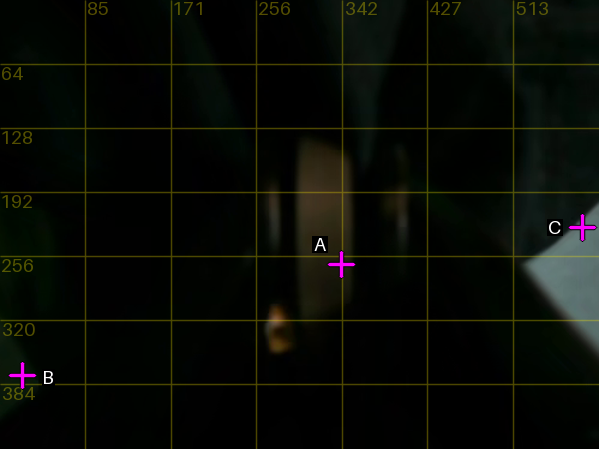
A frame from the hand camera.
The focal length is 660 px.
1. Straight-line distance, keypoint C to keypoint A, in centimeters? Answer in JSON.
{"estimate_cm": 14.8}
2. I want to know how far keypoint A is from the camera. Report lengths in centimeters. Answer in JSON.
{"estimate_cm": 9.9}
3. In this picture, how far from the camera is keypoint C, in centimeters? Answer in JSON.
{"estimate_cm": 21.7}
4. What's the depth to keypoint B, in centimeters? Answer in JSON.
{"estimate_cm": 19.0}
